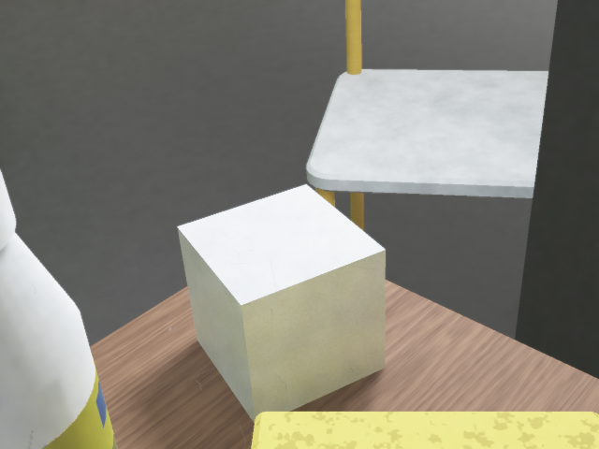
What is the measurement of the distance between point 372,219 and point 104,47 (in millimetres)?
1689

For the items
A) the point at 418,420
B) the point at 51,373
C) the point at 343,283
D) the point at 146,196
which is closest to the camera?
the point at 51,373

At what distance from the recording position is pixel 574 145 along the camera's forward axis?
1.747ft

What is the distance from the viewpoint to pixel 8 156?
7.347 ft

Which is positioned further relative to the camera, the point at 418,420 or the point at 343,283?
the point at 343,283

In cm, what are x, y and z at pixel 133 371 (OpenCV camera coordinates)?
(-5.8, 5.2, 26.5)

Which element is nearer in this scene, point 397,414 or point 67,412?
point 67,412

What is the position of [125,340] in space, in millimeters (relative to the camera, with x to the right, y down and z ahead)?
(-64, 43, 279)

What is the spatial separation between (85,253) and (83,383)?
5.566 feet

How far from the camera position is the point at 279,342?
0.749ft

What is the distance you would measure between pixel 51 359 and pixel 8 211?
2.8 cm

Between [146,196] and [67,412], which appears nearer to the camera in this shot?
[67,412]

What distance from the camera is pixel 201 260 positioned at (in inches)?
9.31

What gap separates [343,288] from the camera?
231 millimetres

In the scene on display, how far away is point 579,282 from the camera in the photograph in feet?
1.904

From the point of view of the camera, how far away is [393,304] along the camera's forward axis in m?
0.288

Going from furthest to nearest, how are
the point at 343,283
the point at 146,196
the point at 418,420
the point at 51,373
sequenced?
the point at 146,196 > the point at 343,283 > the point at 418,420 > the point at 51,373

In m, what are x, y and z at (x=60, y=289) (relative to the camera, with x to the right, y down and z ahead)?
(-0.048, 0.013, 0.150)

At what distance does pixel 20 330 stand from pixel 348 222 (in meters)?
0.133

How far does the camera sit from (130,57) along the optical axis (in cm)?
290.9

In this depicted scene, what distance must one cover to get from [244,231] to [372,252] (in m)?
0.043

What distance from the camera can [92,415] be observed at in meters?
0.153

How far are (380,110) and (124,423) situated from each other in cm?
106.4
